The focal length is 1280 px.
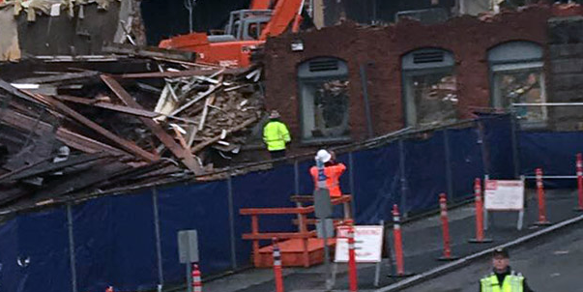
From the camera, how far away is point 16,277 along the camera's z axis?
1893 centimetres

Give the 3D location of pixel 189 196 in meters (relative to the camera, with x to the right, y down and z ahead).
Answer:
(-1.80, 0.89, 22.53)

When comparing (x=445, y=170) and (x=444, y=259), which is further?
(x=445, y=170)

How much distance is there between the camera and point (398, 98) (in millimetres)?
32845

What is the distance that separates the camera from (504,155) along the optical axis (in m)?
30.2

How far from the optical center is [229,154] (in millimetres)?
31800

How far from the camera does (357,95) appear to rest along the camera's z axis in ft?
109

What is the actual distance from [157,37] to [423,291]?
31.8 meters

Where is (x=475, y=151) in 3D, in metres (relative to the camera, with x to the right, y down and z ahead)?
(4.19, 0.12, 29.28)

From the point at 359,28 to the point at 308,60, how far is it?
1.59 meters

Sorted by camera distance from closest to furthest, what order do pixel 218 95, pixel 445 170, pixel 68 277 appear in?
pixel 68 277 → pixel 445 170 → pixel 218 95

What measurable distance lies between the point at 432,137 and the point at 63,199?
1033cm

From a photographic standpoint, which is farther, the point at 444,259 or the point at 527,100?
the point at 527,100

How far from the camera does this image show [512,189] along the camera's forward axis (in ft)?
78.5

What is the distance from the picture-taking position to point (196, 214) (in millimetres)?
22648

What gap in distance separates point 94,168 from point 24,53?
28.9 meters

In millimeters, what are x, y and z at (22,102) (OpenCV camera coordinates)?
(-6224, -1019, 29644)

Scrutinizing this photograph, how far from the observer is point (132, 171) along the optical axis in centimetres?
2389

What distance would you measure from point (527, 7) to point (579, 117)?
122 inches

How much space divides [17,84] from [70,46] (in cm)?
1767

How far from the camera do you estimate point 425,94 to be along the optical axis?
107 feet

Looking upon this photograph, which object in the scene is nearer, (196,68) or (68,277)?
(68,277)

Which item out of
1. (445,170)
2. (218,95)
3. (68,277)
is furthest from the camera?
(218,95)
